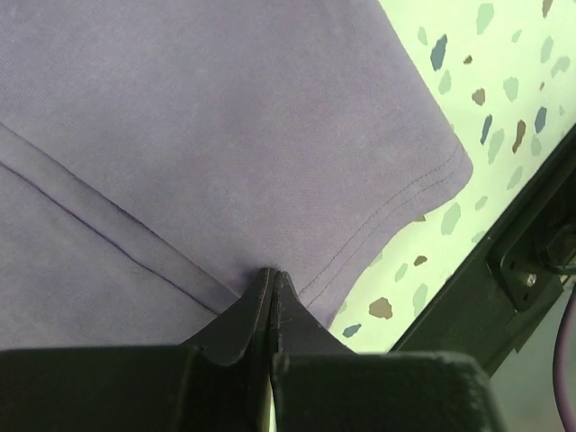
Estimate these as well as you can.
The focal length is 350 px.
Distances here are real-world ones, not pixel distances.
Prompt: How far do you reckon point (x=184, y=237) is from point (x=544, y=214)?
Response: 229 millimeters or so.

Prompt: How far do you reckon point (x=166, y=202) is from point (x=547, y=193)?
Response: 239 millimeters or so.

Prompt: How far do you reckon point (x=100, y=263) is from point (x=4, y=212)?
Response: 31 millimeters or so.

